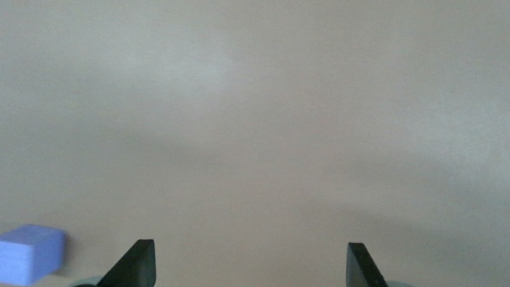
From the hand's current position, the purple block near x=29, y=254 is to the left.
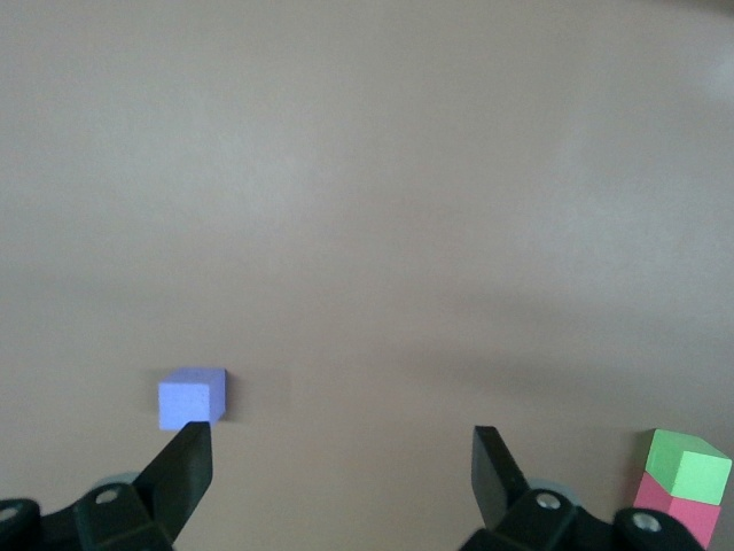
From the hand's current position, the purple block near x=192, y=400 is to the left.
